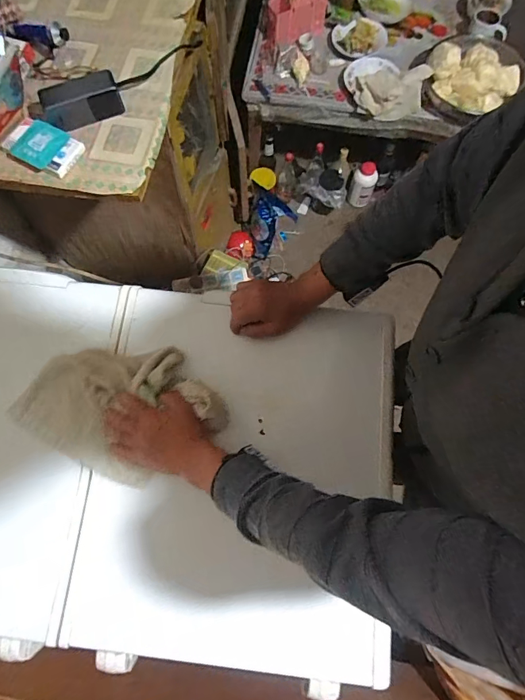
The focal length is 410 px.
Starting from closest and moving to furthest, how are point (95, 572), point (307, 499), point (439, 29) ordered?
1. point (307, 499)
2. point (95, 572)
3. point (439, 29)

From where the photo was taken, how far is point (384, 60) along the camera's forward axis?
1.338m

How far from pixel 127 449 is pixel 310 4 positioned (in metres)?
1.458

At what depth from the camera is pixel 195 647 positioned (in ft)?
1.746

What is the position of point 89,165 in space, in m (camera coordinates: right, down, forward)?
(-0.298, -0.316, 0.684)

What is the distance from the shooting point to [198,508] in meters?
0.577

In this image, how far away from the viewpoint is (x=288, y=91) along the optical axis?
1.287 m

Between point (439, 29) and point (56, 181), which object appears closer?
point (56, 181)

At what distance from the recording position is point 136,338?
62.5 centimetres

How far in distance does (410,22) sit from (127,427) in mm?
1626

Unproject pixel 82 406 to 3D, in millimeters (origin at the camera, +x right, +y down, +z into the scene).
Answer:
(-271, 84, 599)

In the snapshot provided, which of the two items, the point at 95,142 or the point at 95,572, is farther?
the point at 95,142

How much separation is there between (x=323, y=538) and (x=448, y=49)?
1428mm

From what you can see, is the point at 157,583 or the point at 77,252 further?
the point at 77,252

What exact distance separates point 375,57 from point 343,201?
45.6 centimetres

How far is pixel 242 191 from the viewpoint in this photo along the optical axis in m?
1.416

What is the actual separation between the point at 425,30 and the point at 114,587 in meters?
1.798

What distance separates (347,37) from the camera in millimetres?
1314

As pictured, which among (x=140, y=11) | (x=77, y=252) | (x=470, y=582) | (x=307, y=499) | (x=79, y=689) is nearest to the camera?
(x=470, y=582)

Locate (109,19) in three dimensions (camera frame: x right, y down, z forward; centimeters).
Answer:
(-30.2, -65.1, 78.4)

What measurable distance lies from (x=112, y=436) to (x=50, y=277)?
0.961 ft

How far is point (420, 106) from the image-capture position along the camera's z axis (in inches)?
49.55

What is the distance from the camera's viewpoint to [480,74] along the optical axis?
4.000ft
